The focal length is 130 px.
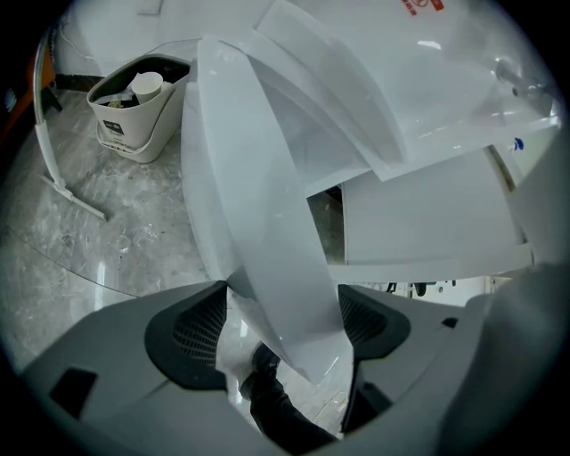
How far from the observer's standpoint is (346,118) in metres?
0.110

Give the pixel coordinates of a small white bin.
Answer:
[134, 112]

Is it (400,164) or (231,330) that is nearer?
(400,164)

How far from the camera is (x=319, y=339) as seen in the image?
66 mm

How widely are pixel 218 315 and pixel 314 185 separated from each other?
317 millimetres

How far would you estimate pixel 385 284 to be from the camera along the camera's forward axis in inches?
48.67

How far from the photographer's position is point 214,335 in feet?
0.205

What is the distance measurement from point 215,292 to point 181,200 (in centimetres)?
40.4

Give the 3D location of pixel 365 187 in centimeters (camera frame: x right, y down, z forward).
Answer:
(30.4, -14.4, 45.8)

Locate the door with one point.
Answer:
[267, 206]

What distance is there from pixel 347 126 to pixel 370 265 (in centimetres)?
38.9

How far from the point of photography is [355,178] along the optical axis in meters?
0.500

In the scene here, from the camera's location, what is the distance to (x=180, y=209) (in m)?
0.338

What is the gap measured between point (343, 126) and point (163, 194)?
0.465 metres

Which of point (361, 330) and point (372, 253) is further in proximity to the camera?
point (372, 253)

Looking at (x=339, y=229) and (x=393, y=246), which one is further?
(x=339, y=229)

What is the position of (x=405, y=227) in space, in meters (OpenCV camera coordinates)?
(0.353, 0.007, 0.319)

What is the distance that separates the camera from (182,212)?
341 mm

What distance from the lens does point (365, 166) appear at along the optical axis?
0.747 feet
